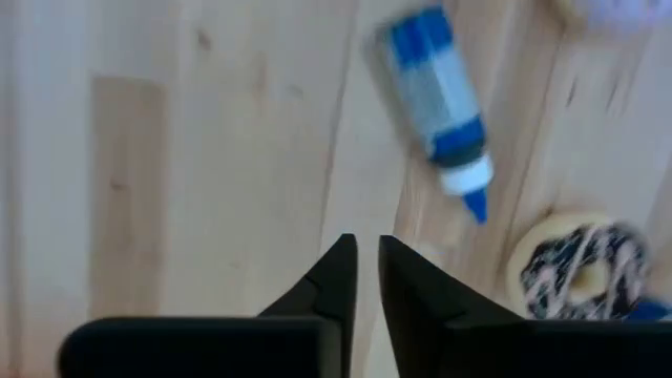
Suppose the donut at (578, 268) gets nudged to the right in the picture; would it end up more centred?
No.
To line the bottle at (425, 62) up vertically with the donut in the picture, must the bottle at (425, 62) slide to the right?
Yes.
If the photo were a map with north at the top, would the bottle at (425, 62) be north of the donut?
Yes.
